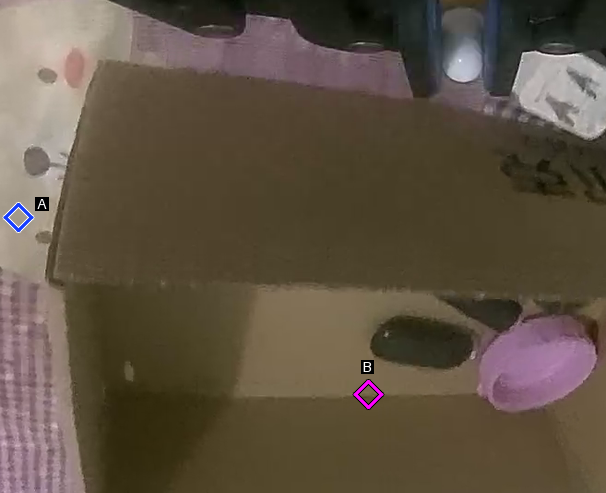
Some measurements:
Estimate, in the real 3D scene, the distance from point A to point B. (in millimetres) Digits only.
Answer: 230
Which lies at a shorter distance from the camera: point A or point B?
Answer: point A
